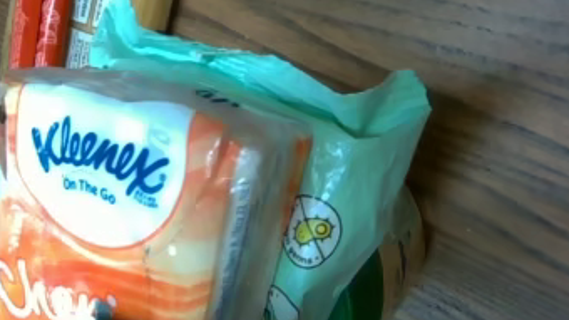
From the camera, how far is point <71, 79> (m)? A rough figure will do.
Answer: 0.09
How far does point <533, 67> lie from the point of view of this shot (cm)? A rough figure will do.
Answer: 18
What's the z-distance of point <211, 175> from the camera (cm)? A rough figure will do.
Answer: 8
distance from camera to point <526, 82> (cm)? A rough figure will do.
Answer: 18
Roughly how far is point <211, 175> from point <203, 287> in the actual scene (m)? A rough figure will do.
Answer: 0.02
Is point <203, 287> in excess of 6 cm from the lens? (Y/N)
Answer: Y.
